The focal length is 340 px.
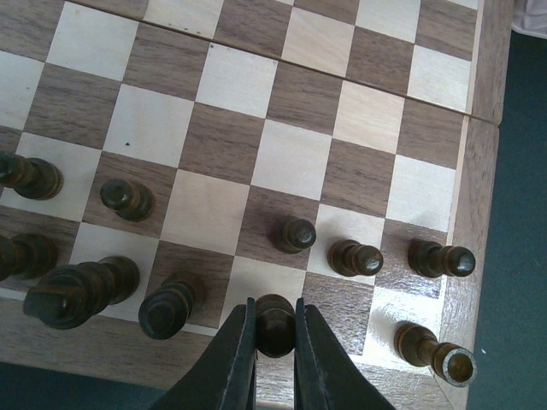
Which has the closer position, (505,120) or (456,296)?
(456,296)

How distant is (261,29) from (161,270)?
11.3 centimetres

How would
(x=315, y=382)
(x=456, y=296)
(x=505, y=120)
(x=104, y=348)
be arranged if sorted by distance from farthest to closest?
(x=505, y=120) > (x=456, y=296) > (x=104, y=348) > (x=315, y=382)

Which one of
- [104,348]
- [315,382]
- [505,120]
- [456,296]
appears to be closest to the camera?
[315,382]

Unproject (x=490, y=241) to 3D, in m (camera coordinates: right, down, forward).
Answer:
(0.117, 0.019, 0.181)

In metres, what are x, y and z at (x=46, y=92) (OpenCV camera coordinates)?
(-0.092, -0.046, 0.133)

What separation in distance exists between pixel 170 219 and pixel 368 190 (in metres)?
0.085

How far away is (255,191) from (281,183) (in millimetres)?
12

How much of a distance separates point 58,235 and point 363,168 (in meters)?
0.128

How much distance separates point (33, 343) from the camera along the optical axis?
123 millimetres

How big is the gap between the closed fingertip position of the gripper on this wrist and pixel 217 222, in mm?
55

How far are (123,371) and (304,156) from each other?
11.2cm

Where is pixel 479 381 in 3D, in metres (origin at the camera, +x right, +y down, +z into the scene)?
(0.105, 0.090, 0.170)

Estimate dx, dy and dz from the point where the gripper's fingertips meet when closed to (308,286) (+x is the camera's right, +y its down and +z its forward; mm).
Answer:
(13, 0, 44)

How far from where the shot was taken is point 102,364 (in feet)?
0.411

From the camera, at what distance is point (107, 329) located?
0.415 ft

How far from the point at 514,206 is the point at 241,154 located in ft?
0.513

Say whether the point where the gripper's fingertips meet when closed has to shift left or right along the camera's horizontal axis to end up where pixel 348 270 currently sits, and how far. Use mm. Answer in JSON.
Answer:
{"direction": "right", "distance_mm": 28}

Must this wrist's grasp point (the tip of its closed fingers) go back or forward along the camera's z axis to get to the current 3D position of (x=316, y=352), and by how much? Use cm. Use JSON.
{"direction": "back", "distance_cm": 3.2}

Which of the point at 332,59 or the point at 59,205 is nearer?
the point at 59,205

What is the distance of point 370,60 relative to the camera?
156mm

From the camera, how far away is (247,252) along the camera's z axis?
137 mm

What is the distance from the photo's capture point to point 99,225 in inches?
5.13

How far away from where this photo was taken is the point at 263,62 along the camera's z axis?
0.148 meters

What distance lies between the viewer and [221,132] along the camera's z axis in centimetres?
14.1

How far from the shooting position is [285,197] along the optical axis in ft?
0.466

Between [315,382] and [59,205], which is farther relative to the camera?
[59,205]
